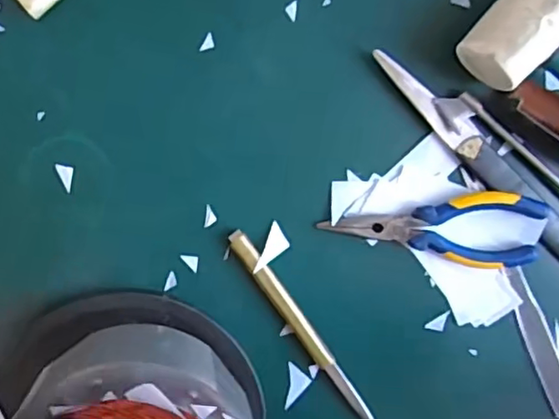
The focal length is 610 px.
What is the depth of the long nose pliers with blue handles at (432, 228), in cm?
42.7
